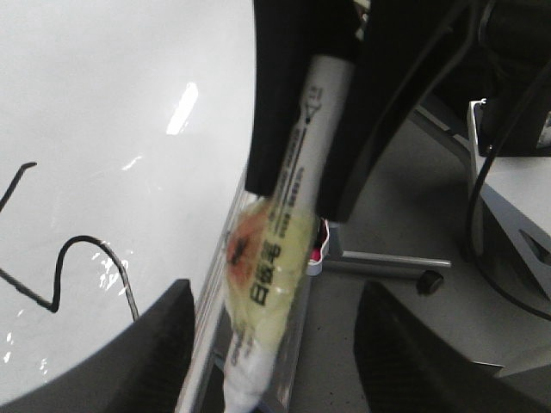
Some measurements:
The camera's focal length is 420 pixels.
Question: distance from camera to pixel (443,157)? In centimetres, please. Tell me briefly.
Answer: The depth of pixel (443,157) is 144.1cm.

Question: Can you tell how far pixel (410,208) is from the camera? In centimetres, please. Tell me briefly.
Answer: The estimated depth of pixel (410,208) from the camera is 133.0cm.

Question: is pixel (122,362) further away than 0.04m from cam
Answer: Yes

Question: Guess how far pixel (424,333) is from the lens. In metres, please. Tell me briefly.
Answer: In camera coordinates, pixel (424,333) has a depth of 0.086m.

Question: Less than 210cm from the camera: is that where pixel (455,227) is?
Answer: Yes

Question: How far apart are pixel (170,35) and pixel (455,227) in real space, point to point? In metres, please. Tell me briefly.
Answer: distance from pixel (170,35) to pixel (455,227) is roughly 1.136m

